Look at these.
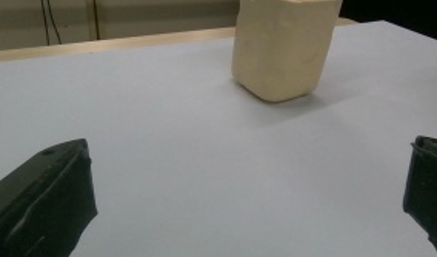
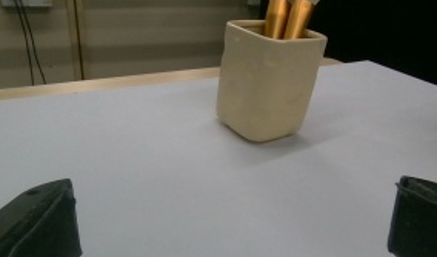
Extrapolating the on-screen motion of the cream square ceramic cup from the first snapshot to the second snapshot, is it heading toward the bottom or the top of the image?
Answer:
the bottom
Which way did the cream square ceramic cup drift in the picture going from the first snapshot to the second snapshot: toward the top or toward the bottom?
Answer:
toward the bottom
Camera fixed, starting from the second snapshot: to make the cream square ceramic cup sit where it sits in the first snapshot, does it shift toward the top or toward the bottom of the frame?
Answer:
toward the top
